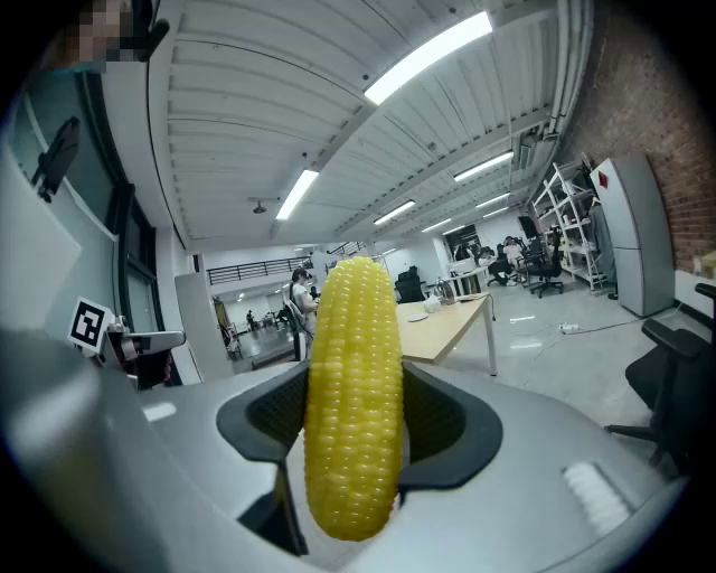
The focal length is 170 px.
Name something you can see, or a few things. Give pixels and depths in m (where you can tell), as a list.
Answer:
- wooden table (446,326): 0.853 m
- black chair (677,386)

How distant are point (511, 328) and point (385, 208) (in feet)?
12.312

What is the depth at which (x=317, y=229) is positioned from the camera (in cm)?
453.0

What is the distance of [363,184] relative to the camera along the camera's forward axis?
115.20 inches

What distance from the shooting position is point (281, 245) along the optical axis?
400.9 centimetres

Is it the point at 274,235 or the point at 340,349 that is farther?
the point at 274,235

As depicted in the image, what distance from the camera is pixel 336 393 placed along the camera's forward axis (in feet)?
0.230

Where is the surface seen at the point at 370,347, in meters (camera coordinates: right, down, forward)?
(0.006, 0.032, 0.078)

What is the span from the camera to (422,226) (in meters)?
4.983

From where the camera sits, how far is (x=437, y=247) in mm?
4807

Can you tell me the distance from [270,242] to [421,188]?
12.698 ft

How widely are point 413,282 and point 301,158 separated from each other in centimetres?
289.5

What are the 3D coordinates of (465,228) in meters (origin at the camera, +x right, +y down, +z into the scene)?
(3.556, -1.688, 4.935)

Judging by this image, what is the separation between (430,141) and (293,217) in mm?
2966

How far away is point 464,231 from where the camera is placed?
497.7 cm

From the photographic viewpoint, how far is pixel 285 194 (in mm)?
2522

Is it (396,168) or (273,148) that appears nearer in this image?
(273,148)

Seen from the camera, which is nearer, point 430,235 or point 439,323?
point 439,323
